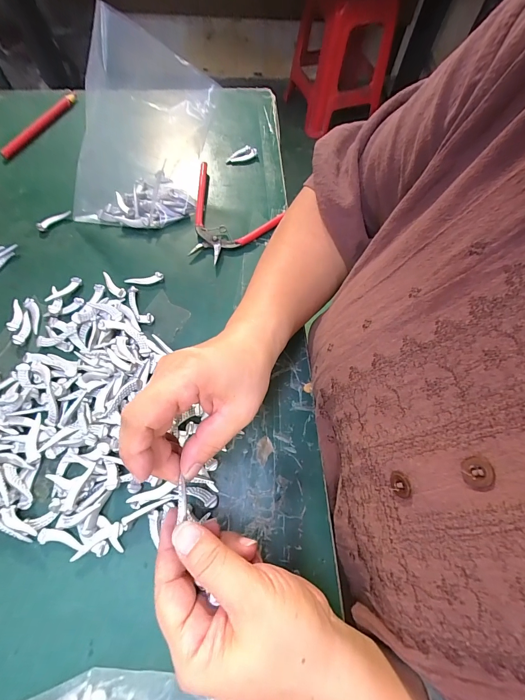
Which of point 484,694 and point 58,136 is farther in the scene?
point 58,136

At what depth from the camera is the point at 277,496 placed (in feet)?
0.830

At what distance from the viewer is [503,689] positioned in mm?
124

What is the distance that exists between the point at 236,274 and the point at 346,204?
0.427 feet

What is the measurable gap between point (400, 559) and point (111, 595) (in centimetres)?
20.6

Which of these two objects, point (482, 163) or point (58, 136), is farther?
point (58, 136)

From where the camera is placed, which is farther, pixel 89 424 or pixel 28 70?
pixel 28 70

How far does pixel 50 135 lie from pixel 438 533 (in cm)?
57.3

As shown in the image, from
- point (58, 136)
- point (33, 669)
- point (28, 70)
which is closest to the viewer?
point (33, 669)

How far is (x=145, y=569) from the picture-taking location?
233 millimetres

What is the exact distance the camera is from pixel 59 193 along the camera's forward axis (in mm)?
368

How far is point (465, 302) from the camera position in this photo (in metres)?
0.158

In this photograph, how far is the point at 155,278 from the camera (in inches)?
12.87

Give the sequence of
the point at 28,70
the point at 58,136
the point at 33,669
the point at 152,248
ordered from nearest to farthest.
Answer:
1. the point at 33,669
2. the point at 152,248
3. the point at 58,136
4. the point at 28,70

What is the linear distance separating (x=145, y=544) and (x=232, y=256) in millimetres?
279

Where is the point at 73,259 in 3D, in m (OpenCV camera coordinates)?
(-0.203, -0.097, 0.337)

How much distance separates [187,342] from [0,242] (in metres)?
0.240

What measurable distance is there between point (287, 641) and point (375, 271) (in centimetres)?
21.0

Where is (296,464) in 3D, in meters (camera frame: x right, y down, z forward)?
(0.029, 0.096, 0.264)

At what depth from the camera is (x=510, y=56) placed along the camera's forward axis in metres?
0.150

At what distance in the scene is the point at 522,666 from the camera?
119 millimetres

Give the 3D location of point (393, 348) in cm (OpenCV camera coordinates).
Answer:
(7.6, -0.1, 18.1)

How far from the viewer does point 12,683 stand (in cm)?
20.7
